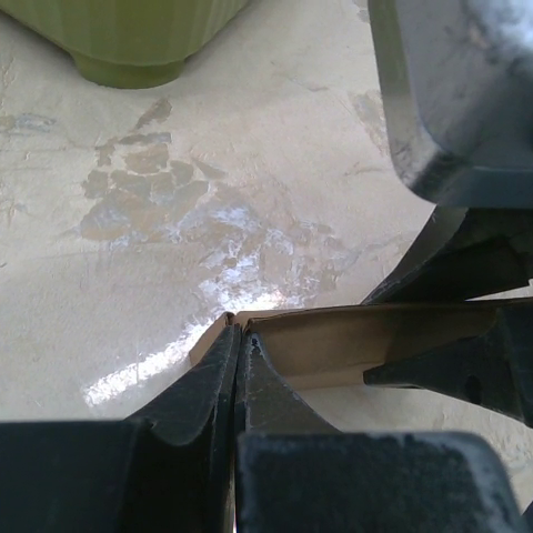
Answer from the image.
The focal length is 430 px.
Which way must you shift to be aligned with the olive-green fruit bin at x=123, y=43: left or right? left
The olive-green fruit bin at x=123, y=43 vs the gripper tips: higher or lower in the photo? higher
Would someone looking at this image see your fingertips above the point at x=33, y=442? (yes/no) yes
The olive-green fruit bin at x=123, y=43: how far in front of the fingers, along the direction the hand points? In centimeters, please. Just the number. 17.7
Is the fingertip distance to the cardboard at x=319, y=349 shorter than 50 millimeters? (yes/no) yes
